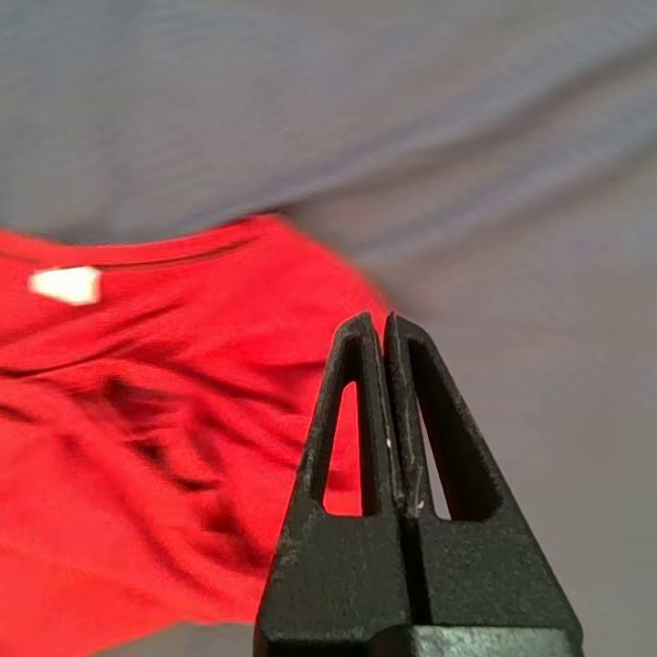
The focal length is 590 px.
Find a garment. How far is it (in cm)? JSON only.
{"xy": [23, 450], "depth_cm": 27.6}
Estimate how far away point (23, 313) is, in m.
0.283
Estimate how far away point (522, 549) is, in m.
0.076
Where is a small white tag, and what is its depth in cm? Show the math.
Location: (67, 286)
Edges: (28, 286), (99, 286)
Size in pixels = 99 - 28 = 71 px
Physical size ≈ 3.4 cm
Depth = focal length * physical size / size in pixels = 590 * 3.4 / 71 = 28.3 cm
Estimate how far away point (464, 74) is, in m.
0.282
